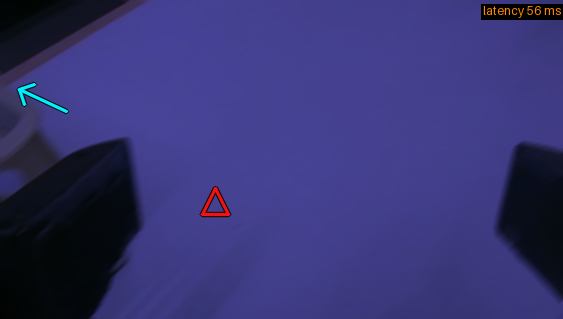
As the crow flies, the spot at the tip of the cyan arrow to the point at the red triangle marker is twenty-seven centimetres.
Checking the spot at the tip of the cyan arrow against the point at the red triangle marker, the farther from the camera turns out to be the spot at the tip of the cyan arrow.
